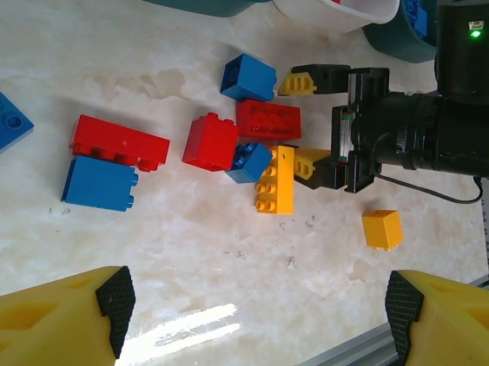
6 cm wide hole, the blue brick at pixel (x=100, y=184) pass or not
Yes.
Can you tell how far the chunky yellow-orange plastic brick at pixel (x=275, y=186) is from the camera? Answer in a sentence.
It's about 31.5 cm away.
